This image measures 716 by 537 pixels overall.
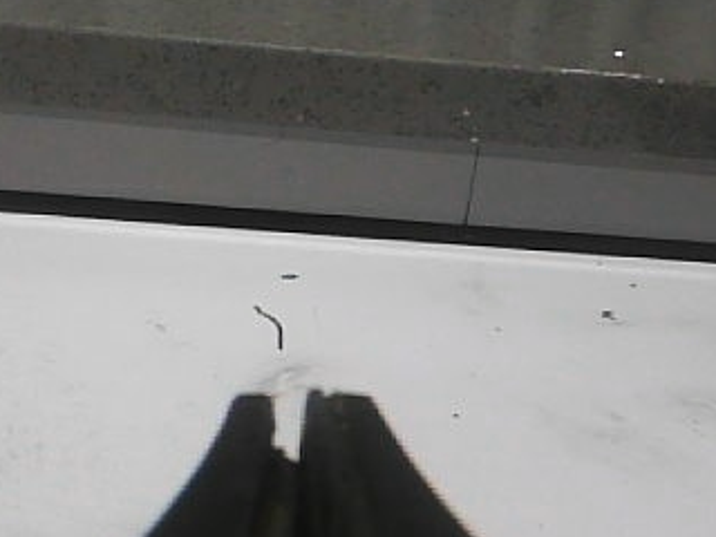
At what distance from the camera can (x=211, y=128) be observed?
519 millimetres

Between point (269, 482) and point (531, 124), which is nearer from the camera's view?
point (269, 482)

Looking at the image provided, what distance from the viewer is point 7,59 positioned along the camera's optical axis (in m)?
0.496

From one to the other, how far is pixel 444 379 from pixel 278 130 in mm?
150

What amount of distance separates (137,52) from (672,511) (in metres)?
0.297

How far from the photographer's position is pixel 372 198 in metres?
0.548

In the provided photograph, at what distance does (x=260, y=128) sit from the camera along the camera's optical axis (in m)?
0.520

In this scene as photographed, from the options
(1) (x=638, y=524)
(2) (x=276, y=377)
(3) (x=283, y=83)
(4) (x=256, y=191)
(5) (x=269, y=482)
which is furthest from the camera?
(4) (x=256, y=191)

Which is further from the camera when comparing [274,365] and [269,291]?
[269,291]

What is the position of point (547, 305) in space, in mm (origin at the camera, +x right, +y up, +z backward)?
(87, -17, -512)

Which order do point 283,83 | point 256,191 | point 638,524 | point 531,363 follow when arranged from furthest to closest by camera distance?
1. point 256,191
2. point 283,83
3. point 531,363
4. point 638,524

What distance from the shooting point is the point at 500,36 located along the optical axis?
1.796 ft

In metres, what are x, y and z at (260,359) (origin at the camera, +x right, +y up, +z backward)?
(-0.040, -0.037, -0.447)

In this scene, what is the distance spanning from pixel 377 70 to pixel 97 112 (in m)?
0.134

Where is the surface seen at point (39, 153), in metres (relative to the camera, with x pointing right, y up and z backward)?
(-0.155, 0.056, -0.525)

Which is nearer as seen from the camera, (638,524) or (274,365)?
(638,524)

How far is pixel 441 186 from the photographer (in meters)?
0.546

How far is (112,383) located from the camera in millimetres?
419

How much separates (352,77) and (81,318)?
0.544ft

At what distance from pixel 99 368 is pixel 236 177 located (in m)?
0.145

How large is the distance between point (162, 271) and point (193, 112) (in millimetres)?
78

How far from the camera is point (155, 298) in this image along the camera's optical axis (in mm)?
478

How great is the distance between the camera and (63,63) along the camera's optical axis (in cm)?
49.8
